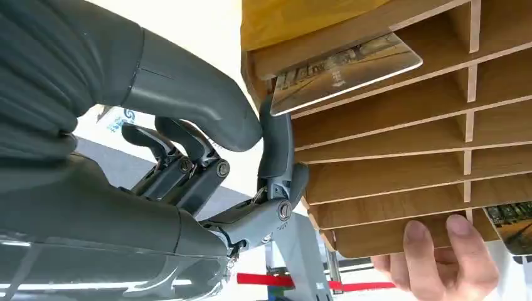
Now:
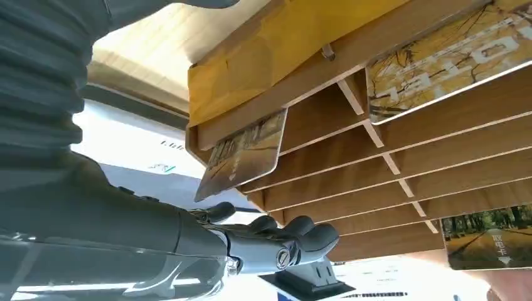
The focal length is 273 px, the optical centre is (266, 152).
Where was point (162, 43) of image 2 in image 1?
[230, 43]
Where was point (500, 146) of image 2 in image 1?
out of view
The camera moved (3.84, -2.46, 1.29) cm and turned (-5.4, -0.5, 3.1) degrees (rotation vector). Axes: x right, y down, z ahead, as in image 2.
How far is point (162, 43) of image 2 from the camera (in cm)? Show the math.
In image 1: (230, 43)
Lens distortion: small
Without the rotation = (230, 43) rotated by (5.4, 0.5, -3.1) degrees = (224, 14)
Parallax in x = 224 − 162 = 62 px
Pixels from centre = 224 − 266 = -42 px
Depth = (focal length × move right − pixels from centre × move ahead) / parallax = (273 × 3.84 − (-42) × 1.29) / 62 = (1048.32 − (-54.18)) / 62 = 1102.5 / 62 = 17.8 cm
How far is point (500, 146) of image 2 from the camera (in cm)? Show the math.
In image 1: out of view, so can't triangulate
Estimated depth ≈ 13.1 cm
